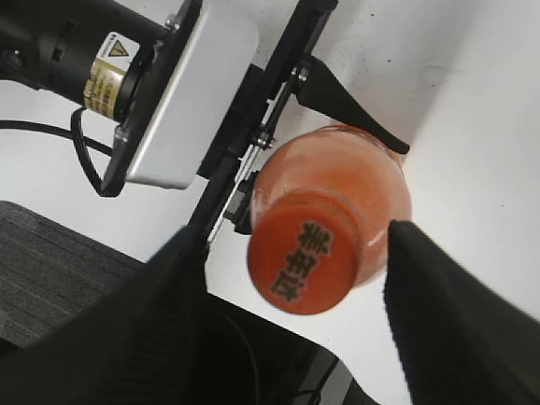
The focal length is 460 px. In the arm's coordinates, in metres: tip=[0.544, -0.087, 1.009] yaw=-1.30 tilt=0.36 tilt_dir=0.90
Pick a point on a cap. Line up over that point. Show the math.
Cap: at (304, 254)
Spot straight below the gripper: (296, 260)
Offset right in the picture: about 0.004 m
Offset up in the picture: about 0.004 m
Picture right, in the arm's axes = (cos(yaw), sin(yaw)) = (cos(-1.30), sin(-1.30)) = (0.267, -0.964)
Picture up, in the arm's axes = (-sin(yaw), cos(yaw)) = (0.964, 0.267)
Move = offset right * picture right + offset up * picture up = 0.004 * (0.267, -0.964) + 0.004 * (0.964, 0.267) = (0.005, -0.003) m
Target = tip + move = (0.544, -0.087) + (0.005, -0.003) = (0.549, -0.090) m
Distance to move = sqrt(0.005^2 + (-0.003)^2) = 0.006 m
Lined up already (within 0.02 m)? 0.006 < 0.02, so yes
